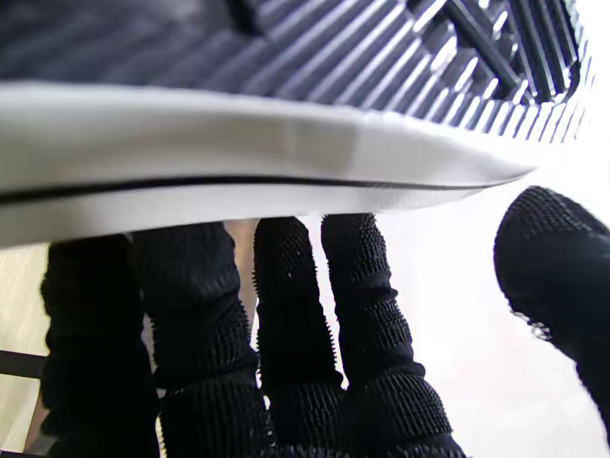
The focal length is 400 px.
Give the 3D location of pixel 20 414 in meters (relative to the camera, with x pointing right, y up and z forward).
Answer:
(-0.297, -0.194, 0.404)

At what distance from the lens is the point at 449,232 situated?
49.2 cm

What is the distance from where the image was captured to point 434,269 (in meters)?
0.48

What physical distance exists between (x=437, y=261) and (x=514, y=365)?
0.474ft

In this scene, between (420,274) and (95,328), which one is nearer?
(95,328)

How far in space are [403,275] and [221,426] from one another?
437mm

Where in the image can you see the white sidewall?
(184, 144)

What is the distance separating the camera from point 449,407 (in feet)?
1.48

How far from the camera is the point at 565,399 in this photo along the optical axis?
0.45m

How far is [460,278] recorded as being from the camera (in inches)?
18.96

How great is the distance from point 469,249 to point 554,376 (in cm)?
16.9

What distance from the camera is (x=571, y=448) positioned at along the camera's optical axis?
1.423 feet

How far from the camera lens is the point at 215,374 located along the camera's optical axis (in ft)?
0.25

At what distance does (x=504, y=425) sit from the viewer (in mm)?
444

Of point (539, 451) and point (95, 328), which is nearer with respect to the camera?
point (95, 328)

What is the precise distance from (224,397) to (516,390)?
481mm

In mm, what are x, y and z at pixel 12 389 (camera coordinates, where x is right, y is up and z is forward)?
(-291, -160, 387)
